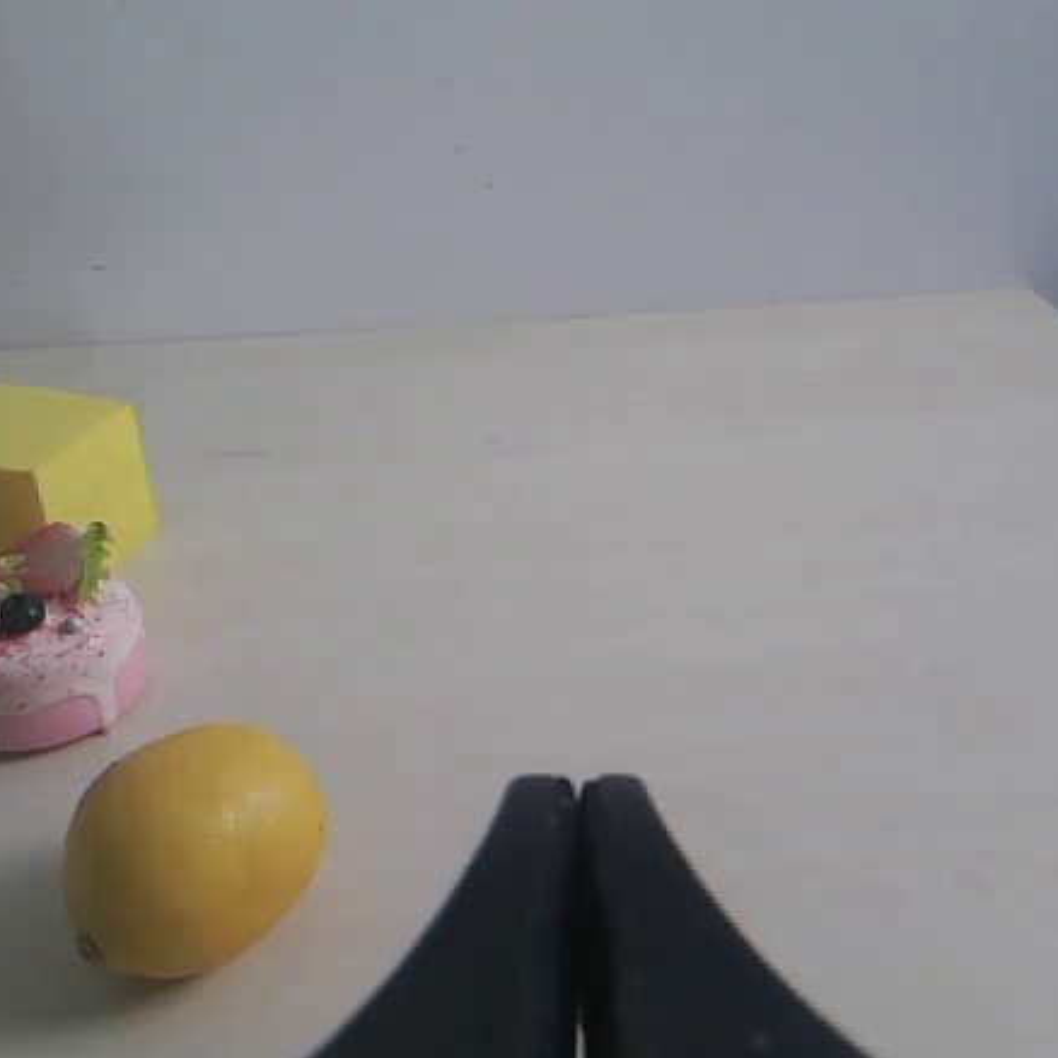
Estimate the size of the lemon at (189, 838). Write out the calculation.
True size ≈ 5.7 cm
Opposite edges: (157, 741), (230, 959)
Size in pixels = √((230 − 157)² + (959 − 741)²) = 230 px
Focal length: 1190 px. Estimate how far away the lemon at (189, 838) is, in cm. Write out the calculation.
Depth = focal length × true size / size in pixels = 1190 × 5.7 / 230 = 29.5 cm
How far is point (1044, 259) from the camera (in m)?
0.715
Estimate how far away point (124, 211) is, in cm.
63.1
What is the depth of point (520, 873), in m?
0.095
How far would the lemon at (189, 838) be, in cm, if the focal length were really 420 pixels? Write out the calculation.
Depth = focal length × true size / size in pixels = 420 × 5.7 / 230 = 10.4 cm
